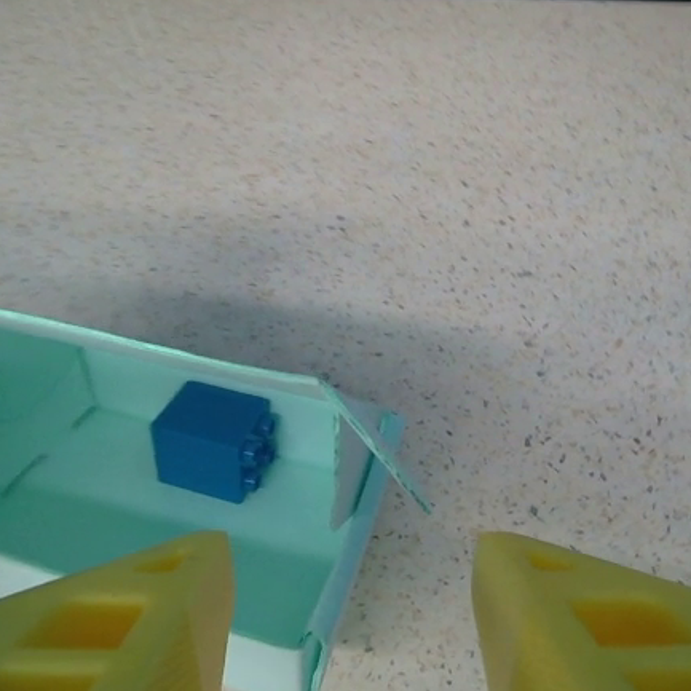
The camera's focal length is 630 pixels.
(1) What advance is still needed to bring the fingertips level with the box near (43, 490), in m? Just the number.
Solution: 0.140
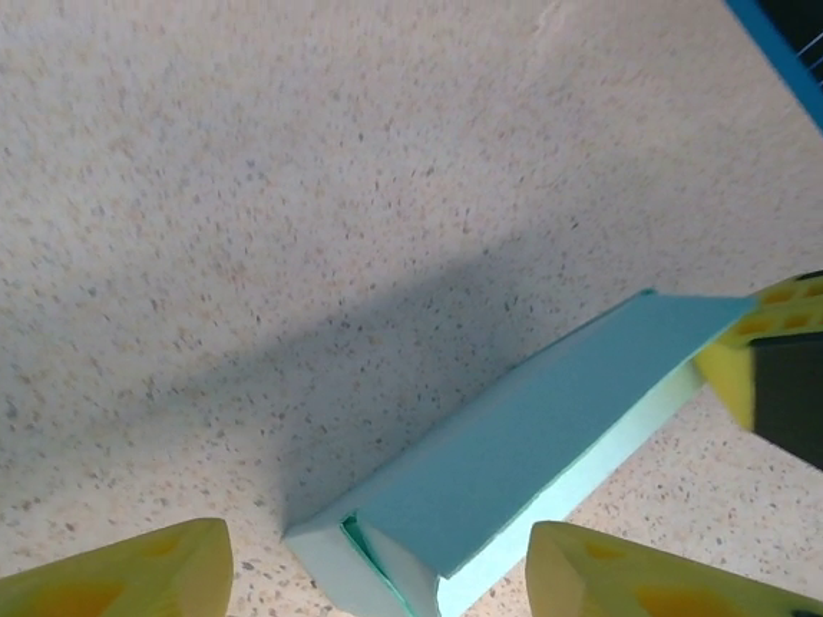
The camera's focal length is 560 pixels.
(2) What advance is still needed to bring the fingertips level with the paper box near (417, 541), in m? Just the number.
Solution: 0.032
